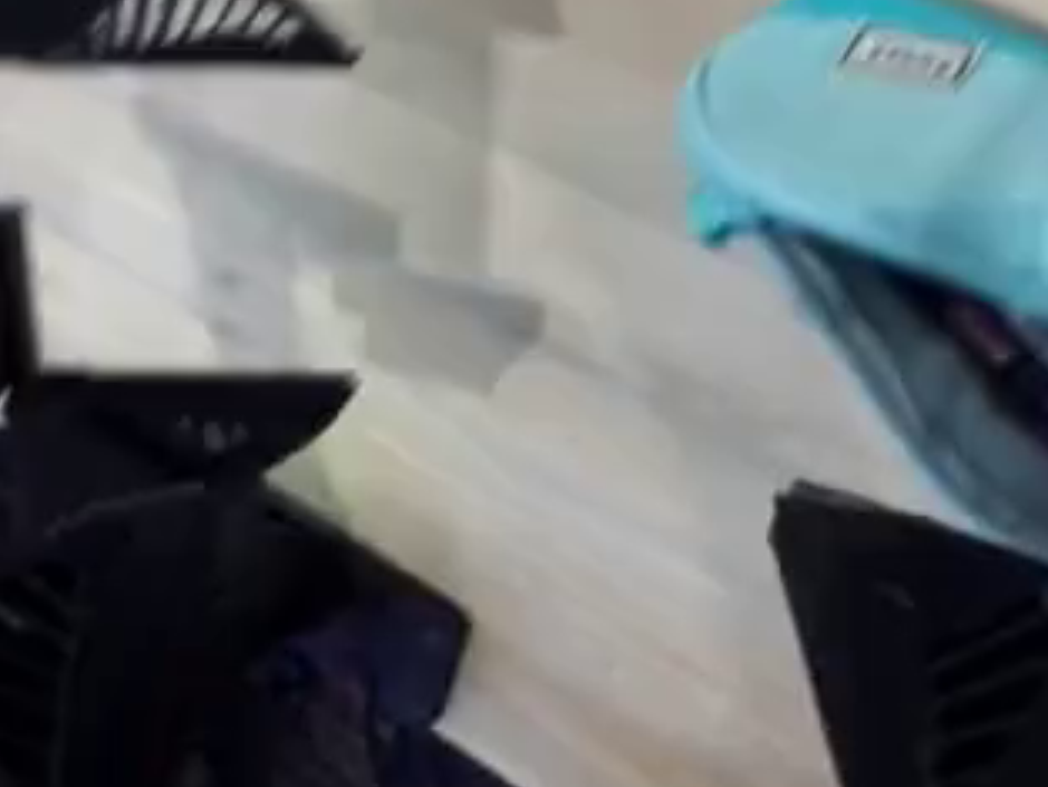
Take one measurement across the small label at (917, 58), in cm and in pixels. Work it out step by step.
Real size ≈ 3.3 cm
Edges: (847, 47), (972, 68)
Size in the image = √((972 − 847)² + (68 − 47)²) = 127 px
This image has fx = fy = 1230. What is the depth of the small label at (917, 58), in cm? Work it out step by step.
Distance = focal length × real size ÷ size in the image = 1230 × 3.3 ÷ 127 = 32.0 cm
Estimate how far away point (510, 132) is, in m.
0.454
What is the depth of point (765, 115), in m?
0.334
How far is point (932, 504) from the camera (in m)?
0.414
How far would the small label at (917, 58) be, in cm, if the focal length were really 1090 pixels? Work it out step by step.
Distance = focal length × real size ÷ size in the image = 1090 × 3.3 ÷ 127 = 28.3 cm
